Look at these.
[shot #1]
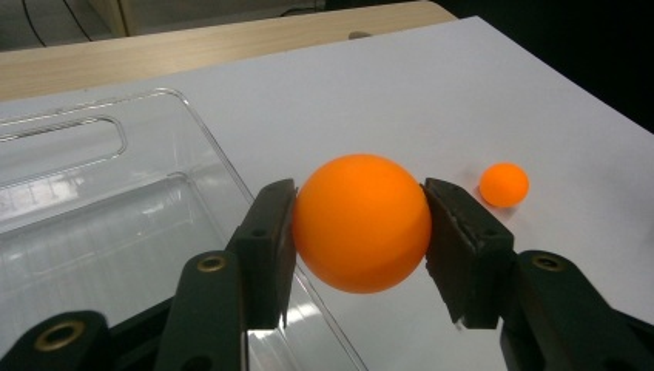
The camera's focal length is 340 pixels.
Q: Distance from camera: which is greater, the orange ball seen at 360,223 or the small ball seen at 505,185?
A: the small ball
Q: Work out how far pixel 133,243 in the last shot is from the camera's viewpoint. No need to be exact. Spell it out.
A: two hundred twelve millimetres
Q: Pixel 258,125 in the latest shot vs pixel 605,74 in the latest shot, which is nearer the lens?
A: pixel 258,125 in the latest shot
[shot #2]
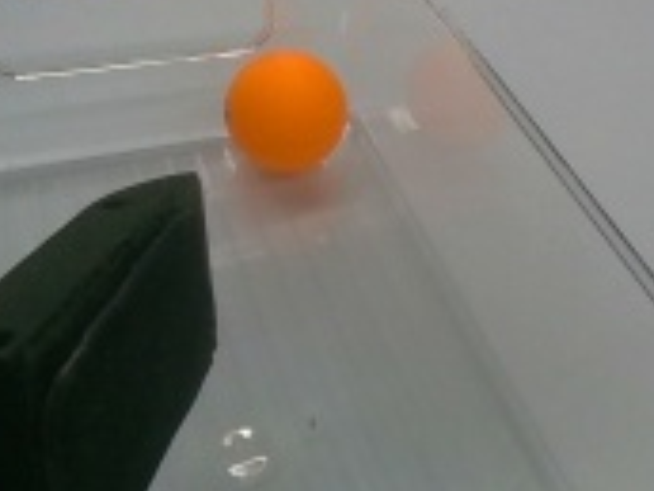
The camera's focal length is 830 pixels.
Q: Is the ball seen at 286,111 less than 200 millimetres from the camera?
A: no
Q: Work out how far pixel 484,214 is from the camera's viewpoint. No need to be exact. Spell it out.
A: two hundred forty-one millimetres
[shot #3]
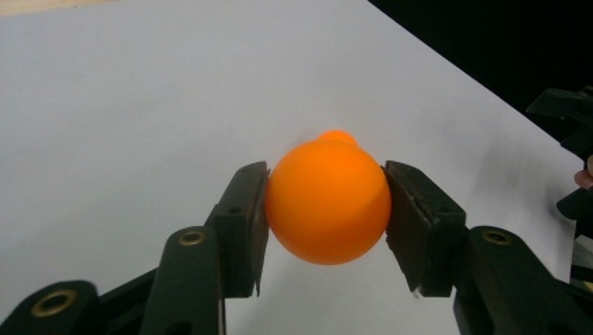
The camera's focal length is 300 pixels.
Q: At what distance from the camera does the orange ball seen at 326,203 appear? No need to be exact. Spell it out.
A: seventy-three millimetres
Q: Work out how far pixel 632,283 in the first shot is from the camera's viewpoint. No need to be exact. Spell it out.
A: two hundred ninety millimetres
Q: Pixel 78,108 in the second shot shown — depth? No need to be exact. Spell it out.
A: two hundred eighty-seven millimetres
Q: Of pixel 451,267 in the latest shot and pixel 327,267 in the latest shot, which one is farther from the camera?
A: pixel 327,267 in the latest shot
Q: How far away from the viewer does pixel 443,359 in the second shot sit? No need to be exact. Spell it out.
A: two hundred forty-five millimetres
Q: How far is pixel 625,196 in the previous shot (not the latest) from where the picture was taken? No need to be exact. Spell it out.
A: two hundred ninety-nine millimetres
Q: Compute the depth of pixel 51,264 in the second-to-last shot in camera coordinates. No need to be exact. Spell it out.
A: eighty millimetres
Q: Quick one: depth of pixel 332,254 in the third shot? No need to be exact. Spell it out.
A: eighty-three millimetres
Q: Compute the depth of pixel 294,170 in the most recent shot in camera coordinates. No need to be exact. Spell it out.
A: seventy-nine millimetres
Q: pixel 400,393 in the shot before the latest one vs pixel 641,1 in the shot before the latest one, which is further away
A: pixel 641,1 in the shot before the latest one
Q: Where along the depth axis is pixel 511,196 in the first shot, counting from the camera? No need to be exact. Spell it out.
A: two hundred eighty-four millimetres
